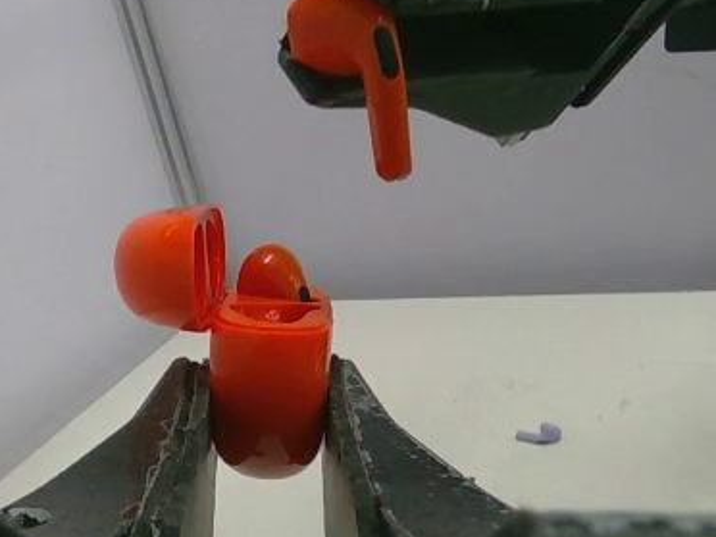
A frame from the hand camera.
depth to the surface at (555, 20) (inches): 6.2
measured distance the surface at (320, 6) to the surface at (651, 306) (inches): 27.6
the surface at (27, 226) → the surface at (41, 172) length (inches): 2.5
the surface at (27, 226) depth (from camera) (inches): 30.1
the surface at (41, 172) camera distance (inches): 30.9
